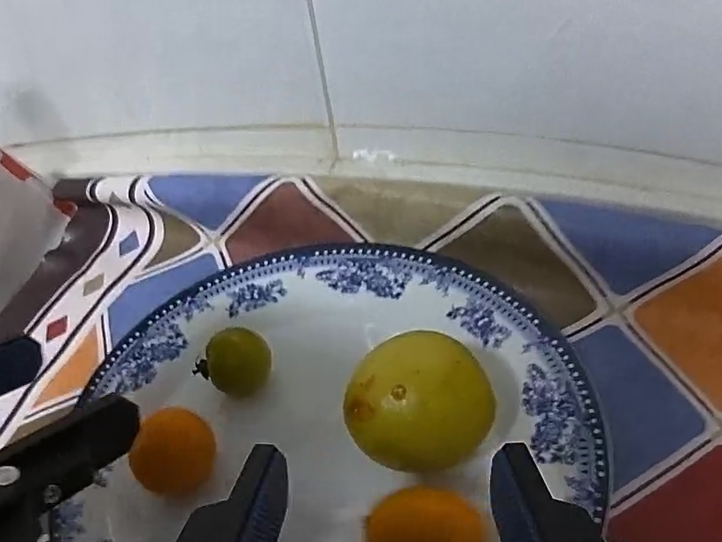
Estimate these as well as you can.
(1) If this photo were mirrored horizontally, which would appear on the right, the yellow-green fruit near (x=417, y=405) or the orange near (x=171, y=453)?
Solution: the orange
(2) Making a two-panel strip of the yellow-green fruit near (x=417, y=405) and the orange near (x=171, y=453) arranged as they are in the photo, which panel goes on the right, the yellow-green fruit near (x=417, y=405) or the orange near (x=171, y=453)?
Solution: the yellow-green fruit
